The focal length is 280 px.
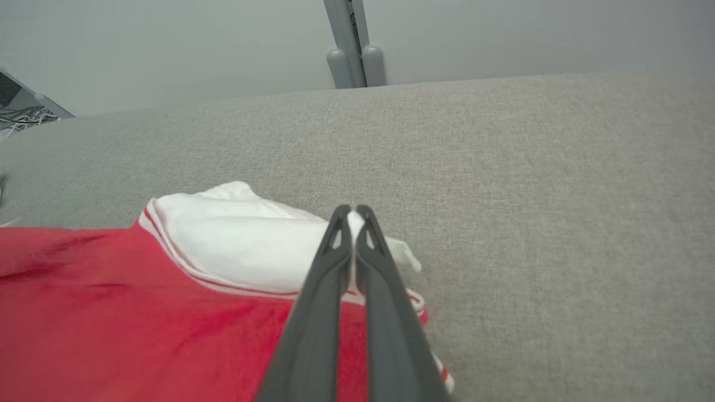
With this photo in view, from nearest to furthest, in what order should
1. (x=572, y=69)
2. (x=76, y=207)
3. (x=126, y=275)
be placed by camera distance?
1. (x=126, y=275)
2. (x=76, y=207)
3. (x=572, y=69)

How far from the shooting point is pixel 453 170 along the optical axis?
0.200 meters

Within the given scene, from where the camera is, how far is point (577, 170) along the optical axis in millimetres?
183

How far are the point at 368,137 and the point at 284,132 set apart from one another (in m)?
0.084

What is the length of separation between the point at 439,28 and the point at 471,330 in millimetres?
474

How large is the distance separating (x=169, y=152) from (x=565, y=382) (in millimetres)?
360

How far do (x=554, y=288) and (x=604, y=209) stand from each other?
6.5 centimetres

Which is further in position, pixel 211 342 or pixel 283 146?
pixel 283 146

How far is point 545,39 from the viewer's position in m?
0.432

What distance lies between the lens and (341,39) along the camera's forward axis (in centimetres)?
50.2

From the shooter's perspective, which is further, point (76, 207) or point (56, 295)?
point (76, 207)

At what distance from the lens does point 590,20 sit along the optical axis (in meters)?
0.393

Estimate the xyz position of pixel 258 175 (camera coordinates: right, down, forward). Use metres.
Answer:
(-0.082, -0.019, 0.232)

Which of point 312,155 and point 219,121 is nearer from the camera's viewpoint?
point 312,155

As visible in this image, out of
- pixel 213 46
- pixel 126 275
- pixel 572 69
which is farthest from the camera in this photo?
pixel 213 46

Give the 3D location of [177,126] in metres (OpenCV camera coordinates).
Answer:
(-0.205, -0.082, 0.310)

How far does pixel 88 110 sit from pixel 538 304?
46.11 inches

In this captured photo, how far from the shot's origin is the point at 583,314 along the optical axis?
0.141 metres

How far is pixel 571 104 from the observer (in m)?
0.218

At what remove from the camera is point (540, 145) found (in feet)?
0.653

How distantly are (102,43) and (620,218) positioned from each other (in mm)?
913

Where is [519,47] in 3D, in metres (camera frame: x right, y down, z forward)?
(0.278, -0.254, 0.452)

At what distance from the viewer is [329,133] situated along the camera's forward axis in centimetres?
24.8
